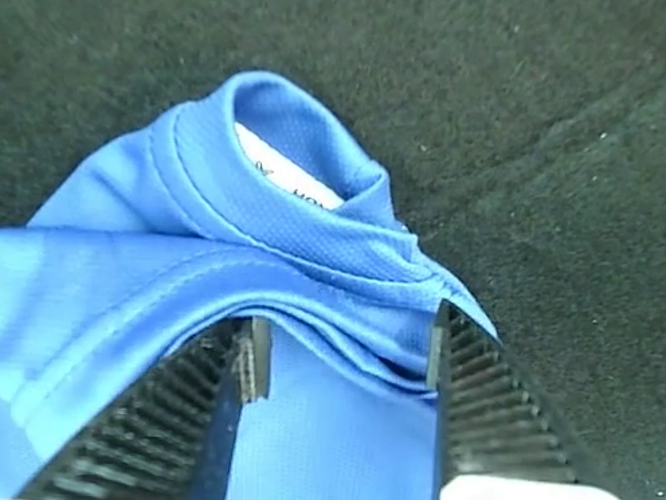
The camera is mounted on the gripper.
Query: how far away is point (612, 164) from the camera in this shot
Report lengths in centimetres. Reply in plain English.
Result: In this image, the depth of point (612, 164) is roughly 14.6 centimeters.
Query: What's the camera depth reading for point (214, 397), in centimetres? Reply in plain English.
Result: The depth at point (214, 397) is 10.0 centimeters.
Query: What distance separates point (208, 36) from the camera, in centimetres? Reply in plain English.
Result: The camera is separated from point (208, 36) by 13.5 centimeters.
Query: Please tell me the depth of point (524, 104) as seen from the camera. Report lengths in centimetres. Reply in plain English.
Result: Measured from the camera, point (524, 104) is 14.1 centimeters away.
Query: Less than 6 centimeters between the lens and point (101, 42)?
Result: no
